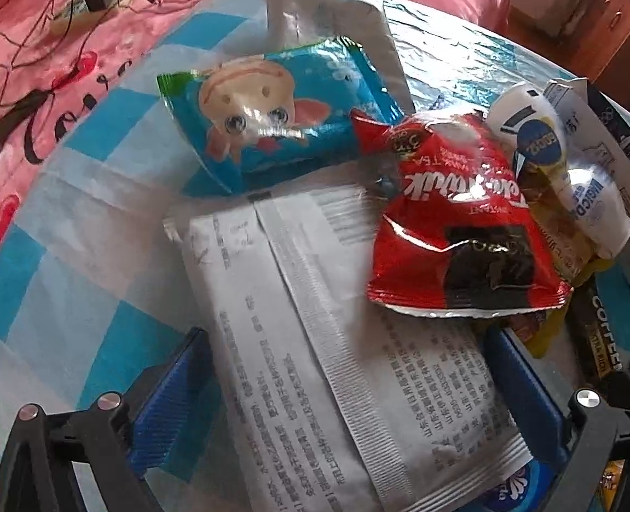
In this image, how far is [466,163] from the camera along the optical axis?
108 millimetres

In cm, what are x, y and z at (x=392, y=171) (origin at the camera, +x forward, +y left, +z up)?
(12.1, -2.9, 3.2)

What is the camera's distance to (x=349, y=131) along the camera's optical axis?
145 mm

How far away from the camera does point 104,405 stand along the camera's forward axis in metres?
0.067

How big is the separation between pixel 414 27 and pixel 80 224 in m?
0.283

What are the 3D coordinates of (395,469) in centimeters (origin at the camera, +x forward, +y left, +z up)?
(7.6, -2.0, -5.8)

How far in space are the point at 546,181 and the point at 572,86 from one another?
0.234ft

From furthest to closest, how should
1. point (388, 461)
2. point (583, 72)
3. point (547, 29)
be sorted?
1. point (547, 29)
2. point (583, 72)
3. point (388, 461)

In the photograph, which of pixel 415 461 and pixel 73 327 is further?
pixel 73 327

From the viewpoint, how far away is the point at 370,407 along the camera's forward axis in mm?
83

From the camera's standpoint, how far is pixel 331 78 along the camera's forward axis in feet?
0.476

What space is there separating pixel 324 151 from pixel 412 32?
0.178 meters

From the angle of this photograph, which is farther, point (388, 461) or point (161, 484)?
point (161, 484)

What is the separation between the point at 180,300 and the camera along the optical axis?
0.128 metres

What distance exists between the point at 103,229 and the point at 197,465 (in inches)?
4.35

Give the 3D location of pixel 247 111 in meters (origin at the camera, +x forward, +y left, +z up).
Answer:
(0.131, 0.030, 0.060)

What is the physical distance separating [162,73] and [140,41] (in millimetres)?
288

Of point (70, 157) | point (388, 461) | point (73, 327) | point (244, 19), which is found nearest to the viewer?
point (388, 461)

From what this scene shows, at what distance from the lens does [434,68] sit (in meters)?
0.204

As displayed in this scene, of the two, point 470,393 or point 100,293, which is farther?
point 100,293

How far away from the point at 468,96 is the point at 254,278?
0.193 m

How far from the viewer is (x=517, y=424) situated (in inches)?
2.97

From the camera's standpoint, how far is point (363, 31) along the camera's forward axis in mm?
174
